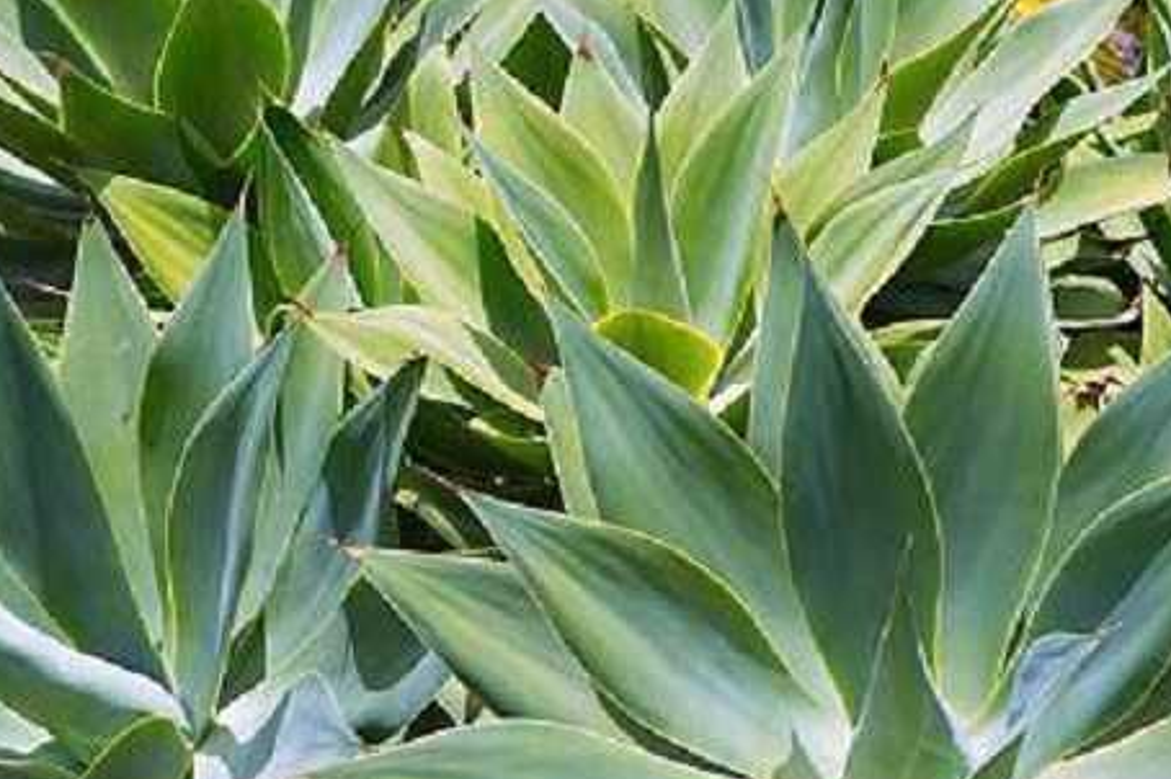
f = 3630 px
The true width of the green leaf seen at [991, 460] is 0.1 m.
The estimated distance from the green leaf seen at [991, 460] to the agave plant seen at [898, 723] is 0.3 m.
